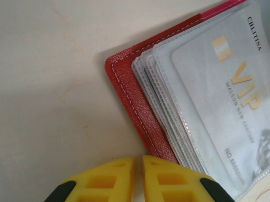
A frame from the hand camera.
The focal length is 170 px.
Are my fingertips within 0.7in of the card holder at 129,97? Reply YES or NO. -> NO
